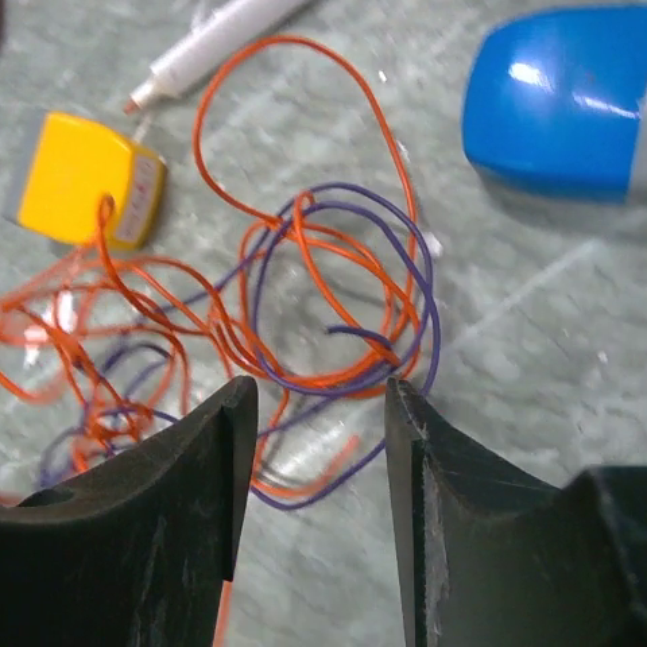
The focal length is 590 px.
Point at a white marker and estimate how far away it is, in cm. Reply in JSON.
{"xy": [194, 53], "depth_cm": 19.5}
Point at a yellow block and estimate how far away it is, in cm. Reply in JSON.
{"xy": [86, 162], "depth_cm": 19.5}
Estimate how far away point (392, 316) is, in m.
0.172
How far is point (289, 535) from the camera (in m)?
0.181
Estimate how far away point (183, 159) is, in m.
0.206
